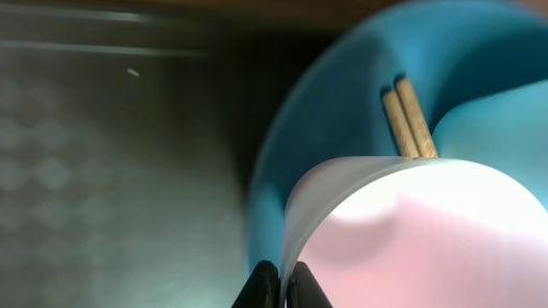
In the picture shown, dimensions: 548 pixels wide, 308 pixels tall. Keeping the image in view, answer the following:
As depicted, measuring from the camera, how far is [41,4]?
0.149 m

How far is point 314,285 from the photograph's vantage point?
73 mm

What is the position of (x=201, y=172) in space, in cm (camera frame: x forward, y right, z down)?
(16.7, -3.5, 0.9)

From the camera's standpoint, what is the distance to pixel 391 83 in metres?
0.179

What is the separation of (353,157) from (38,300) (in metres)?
0.161

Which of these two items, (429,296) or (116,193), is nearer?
(429,296)

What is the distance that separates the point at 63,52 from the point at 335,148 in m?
0.133

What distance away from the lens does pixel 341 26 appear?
0.599 feet

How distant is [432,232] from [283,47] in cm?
11.0

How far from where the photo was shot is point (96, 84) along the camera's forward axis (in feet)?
0.508

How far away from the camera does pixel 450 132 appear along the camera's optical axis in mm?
171

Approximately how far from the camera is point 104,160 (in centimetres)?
15.7

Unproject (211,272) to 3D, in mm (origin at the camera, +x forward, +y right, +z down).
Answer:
(171, -31, 59)

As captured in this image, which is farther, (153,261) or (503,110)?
(153,261)

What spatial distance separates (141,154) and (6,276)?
7.8 cm

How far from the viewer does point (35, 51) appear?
0.488 ft

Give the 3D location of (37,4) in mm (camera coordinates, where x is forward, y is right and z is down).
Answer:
(148, -101, -64)

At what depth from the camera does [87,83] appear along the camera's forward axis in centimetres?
15.4

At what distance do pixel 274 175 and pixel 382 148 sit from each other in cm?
6.3

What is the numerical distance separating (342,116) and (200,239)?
9.4 centimetres
